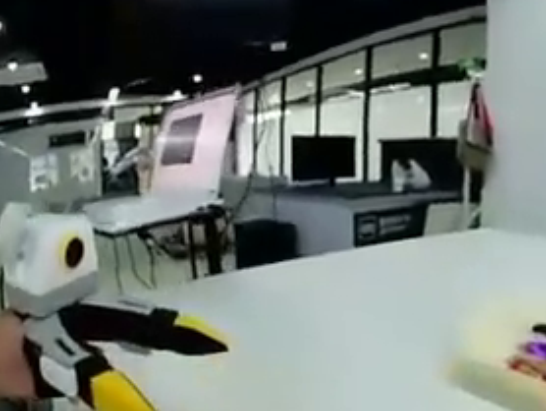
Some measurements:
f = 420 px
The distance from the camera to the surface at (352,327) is 50.2 centimetres.
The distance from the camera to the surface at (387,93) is 465.9 centimetres.
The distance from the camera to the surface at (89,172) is 492.2 centimetres.
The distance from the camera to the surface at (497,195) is 266.0 centimetres.
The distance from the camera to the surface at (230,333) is 51.4 centimetres.
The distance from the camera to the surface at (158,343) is 29.7 centimetres.
